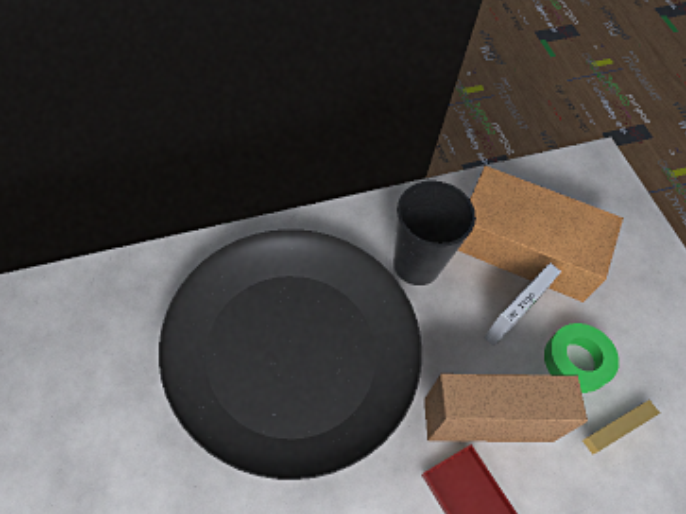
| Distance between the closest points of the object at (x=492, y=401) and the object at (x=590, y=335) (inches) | 0.9 |
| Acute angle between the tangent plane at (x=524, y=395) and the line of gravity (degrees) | 90 |
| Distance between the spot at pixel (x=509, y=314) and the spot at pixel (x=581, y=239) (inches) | 4.5 |
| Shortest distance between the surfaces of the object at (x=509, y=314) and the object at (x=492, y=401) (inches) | 2.0 |
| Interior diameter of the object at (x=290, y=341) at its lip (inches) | 9.0 |
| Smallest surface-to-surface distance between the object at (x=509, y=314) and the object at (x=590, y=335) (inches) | 1.2 |
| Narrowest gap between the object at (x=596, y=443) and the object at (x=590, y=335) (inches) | 1.1 |
